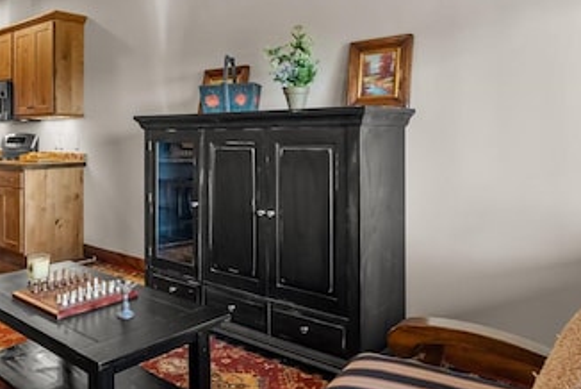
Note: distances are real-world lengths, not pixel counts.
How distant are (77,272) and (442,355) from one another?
1.71m

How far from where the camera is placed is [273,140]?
9.44 feet

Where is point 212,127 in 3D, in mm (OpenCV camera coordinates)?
(-477, -406, 3099)

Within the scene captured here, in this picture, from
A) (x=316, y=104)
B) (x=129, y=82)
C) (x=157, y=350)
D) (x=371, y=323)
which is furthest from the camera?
(x=129, y=82)

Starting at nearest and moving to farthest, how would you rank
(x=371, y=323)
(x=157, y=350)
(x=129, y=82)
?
(x=157, y=350) < (x=371, y=323) < (x=129, y=82)

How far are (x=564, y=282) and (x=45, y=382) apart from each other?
2398 millimetres

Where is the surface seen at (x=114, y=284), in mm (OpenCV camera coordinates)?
(-829, 420, 2406)

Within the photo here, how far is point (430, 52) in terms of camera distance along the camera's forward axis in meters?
2.93

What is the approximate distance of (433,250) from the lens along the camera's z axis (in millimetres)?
3064

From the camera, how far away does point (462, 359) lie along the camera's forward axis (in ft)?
6.23

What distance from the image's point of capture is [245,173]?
3.01 metres

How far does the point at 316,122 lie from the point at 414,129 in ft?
2.07

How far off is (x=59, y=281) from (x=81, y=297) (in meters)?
0.27

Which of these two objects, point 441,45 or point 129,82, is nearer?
point 441,45

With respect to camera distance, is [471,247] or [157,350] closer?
[157,350]

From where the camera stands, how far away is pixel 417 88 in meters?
2.98

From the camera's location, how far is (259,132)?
9.59 ft

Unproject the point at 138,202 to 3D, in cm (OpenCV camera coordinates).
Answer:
(-134, 7, 445)

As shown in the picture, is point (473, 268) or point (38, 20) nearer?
point (473, 268)

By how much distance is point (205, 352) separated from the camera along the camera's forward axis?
2.18 m

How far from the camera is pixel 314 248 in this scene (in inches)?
110

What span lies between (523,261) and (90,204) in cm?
365

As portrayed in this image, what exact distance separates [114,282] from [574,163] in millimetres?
2188
